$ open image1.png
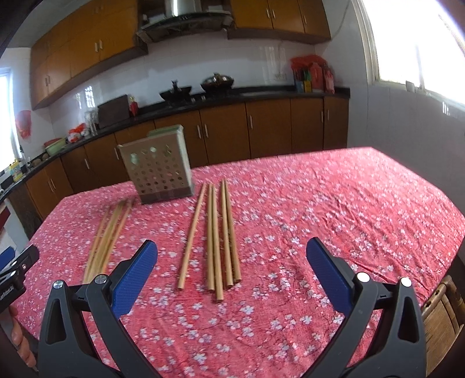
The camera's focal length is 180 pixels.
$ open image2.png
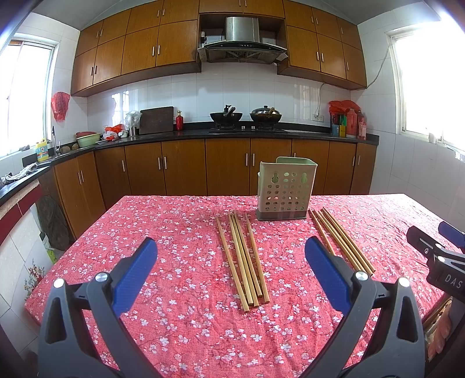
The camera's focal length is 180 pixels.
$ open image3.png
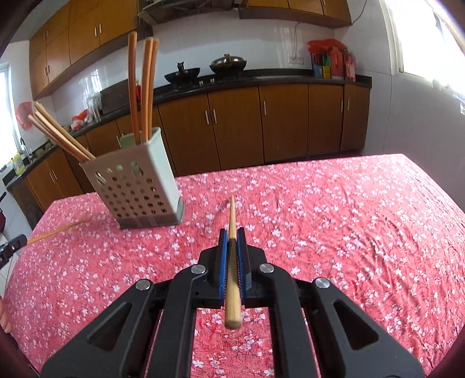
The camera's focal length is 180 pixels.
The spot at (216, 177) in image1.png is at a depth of 436 millimetres.
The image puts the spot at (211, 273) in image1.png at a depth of 204 millimetres.
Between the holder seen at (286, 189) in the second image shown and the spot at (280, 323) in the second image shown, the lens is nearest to the spot at (280, 323) in the second image shown.
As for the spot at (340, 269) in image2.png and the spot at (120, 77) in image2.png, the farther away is the spot at (120, 77) in image2.png.
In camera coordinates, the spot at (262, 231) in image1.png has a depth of 266 millimetres.
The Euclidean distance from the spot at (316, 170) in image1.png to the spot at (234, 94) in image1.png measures 1544 millimetres.
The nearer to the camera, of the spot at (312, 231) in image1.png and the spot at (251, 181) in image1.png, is the spot at (312, 231) in image1.png.
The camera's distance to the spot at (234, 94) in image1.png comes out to 1650 millimetres.
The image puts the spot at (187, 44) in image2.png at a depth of 1241 millimetres.
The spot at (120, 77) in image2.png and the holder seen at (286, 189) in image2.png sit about 1969 millimetres from each other.
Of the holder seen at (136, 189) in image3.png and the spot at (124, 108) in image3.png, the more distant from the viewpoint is the spot at (124, 108) in image3.png.
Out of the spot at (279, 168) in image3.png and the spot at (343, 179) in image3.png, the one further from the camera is the spot at (279, 168) in image3.png.
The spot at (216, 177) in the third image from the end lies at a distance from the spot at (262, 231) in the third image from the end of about 211 millimetres.
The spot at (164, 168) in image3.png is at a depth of 236 millimetres.
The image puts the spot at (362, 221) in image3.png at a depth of 225 millimetres.
